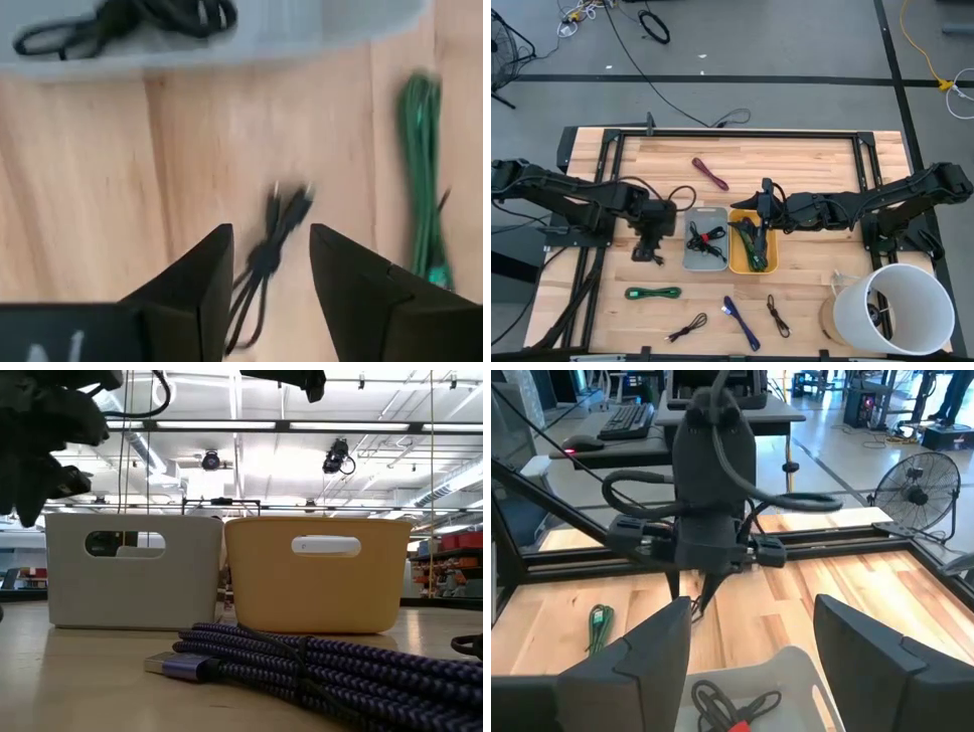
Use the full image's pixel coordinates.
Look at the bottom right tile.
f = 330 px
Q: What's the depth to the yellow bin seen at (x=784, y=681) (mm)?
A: Around 363 millimetres.
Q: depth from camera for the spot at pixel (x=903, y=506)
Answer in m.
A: 2.149 metres.
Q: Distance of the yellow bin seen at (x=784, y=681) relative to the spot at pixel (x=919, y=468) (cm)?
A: About 215.1 centimetres apart.
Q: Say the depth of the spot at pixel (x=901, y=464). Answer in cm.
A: Roughly 205.9 centimetres from the viewpoint.
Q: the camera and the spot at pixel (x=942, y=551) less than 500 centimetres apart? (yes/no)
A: yes
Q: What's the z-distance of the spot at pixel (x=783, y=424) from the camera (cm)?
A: Somewhere near 101.7 centimetres.
